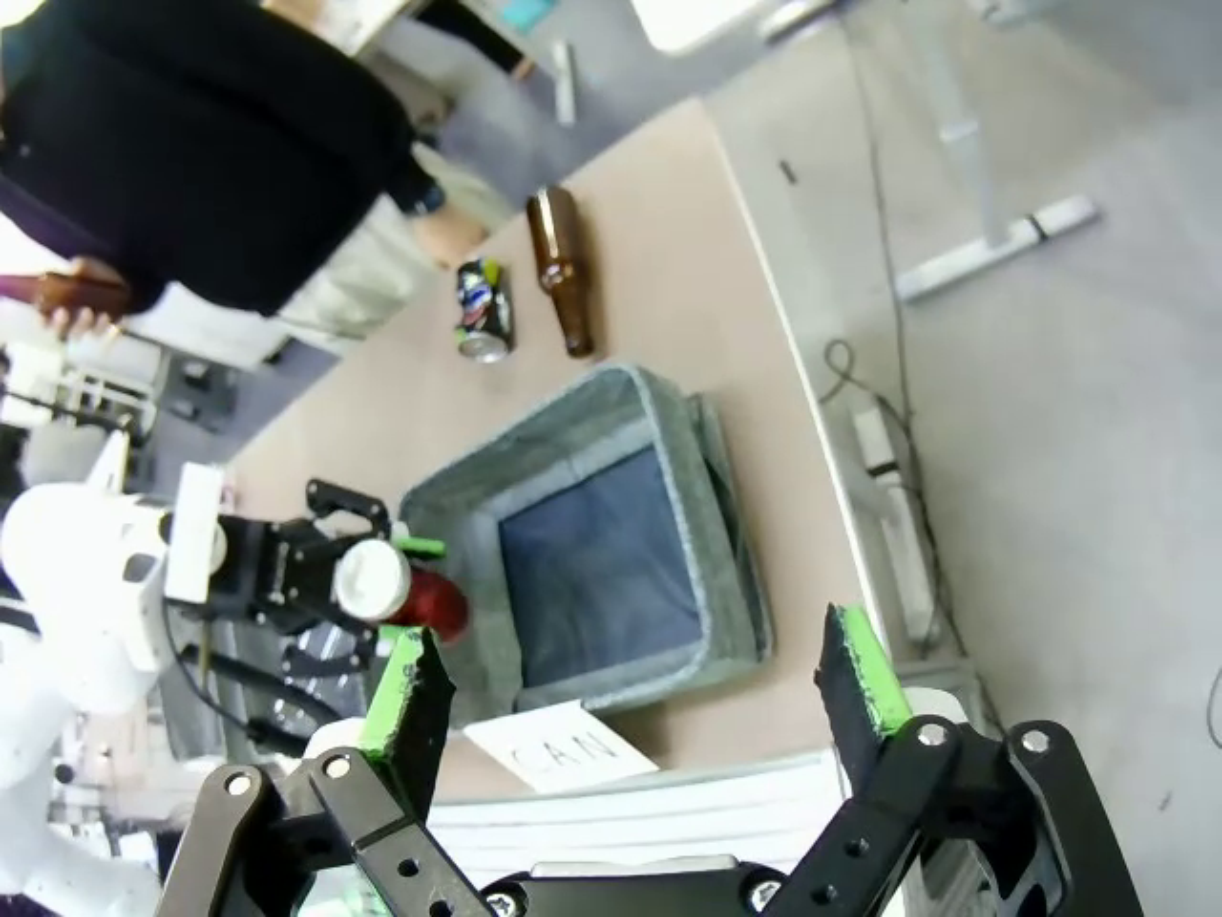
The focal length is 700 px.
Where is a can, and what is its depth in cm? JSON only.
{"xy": [485, 329], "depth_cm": 68.7}
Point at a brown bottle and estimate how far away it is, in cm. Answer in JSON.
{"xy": [554, 218], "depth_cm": 65.2}
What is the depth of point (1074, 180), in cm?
112.8
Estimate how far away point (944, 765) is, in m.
0.089
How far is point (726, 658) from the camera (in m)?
0.416
